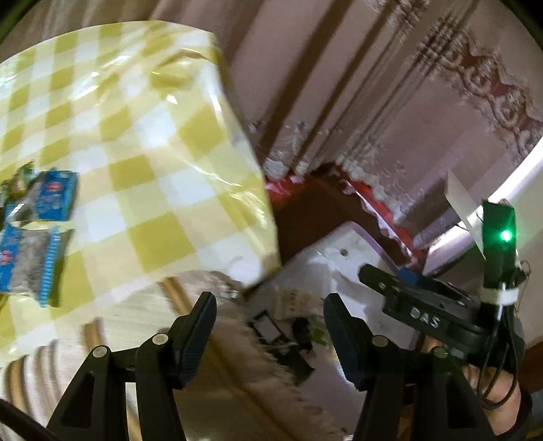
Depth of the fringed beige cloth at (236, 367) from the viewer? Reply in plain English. I'd estimate 11.3 cm.
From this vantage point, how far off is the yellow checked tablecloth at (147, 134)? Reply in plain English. Approximately 26.3 cm.
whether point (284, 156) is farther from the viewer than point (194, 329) yes
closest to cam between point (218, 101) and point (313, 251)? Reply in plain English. Point (218, 101), I think.
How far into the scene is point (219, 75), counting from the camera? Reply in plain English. It's roughly 24.6 cm from the lens.
